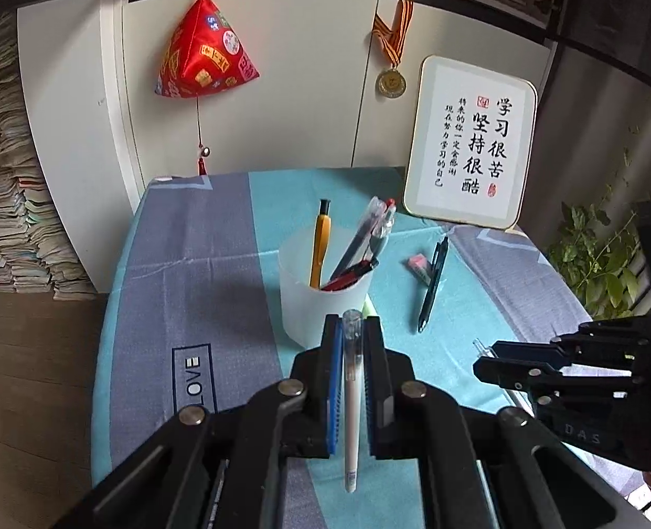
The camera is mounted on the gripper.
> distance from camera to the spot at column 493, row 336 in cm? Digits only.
31.0
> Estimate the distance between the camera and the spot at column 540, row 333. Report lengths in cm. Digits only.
31.1
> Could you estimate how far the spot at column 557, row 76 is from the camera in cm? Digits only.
63.6
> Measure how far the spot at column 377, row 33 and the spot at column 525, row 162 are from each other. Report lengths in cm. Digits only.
39.6
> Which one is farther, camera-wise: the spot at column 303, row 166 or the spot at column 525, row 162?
spot at column 303, row 166
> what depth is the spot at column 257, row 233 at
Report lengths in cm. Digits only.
39.6
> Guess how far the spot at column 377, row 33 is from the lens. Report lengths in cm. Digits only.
52.4
